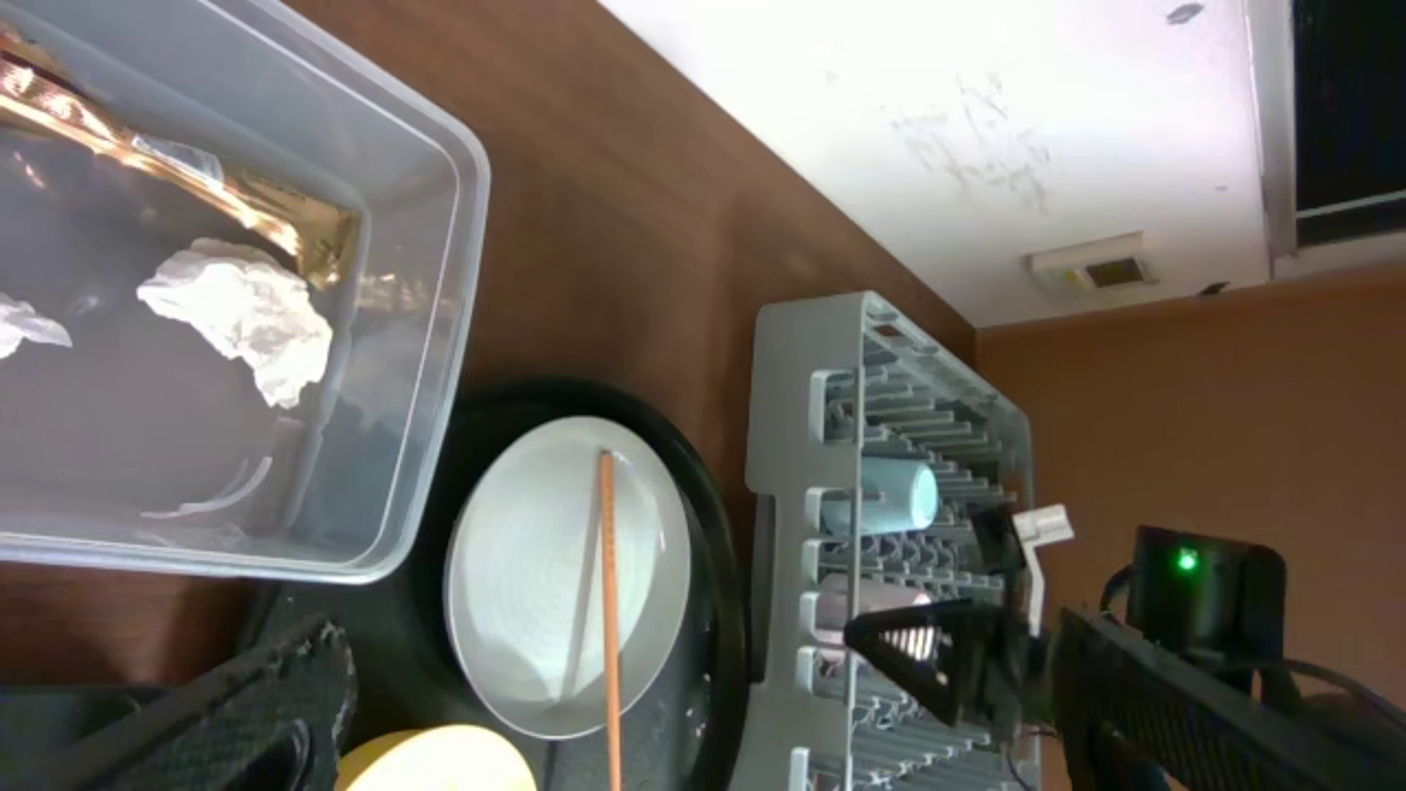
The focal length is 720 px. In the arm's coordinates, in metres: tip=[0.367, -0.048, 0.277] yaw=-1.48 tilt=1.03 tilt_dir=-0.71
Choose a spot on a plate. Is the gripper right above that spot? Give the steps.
Plate: pixel (523, 546)
Where the gripper would land: (212, 576)
Gap right in the picture ≈ 0.185 m
Gap up in the picture ≈ 0.006 m
Picture right, in the arm's axes = (cos(yaw), sin(yaw)) = (cos(-1.48), sin(-1.48)) = (0.091, -0.996)
Picture up, in the arm's axes = (-sin(yaw), cos(yaw)) = (0.996, 0.091)
Move = gap right * picture right + gap up * picture up = 0.185 * (0.091, -0.996) + 0.006 * (0.996, 0.091) = (0.023, -0.184) m
Target = tip + move = (0.367, -0.048) + (0.023, -0.184) = (0.390, -0.232) m
Distance to move = sqrt(0.023^2 + (-0.184)^2) = 0.185 m
Lined up (within 0.02 m)? 0.185 >= 0.02, so no
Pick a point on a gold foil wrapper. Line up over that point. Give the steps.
Gold foil wrapper: pixel (310, 227)
Where the gripper would land: (212, 576)
Gap right in the picture ≈ 0.038 m
Gap up in the picture ≈ 0.146 m
Picture right, in the arm's axes = (cos(yaw), sin(yaw)) = (cos(-1.48), sin(-1.48)) = (0.091, -0.996)
Picture up, in the arm's axes = (-sin(yaw), cos(yaw)) = (0.996, 0.091)
Move = gap right * picture right + gap up * picture up = 0.038 * (0.091, -0.996) + 0.146 * (0.996, 0.091) = (0.149, -0.025) m
Target = tip + move = (0.367, -0.048) + (0.149, -0.025) = (0.516, -0.073) m
Distance to move = sqrt(0.149^2 + (-0.025)^2) = 0.151 m
Already lined up (within 0.02 m)? 0.151 >= 0.02, so no
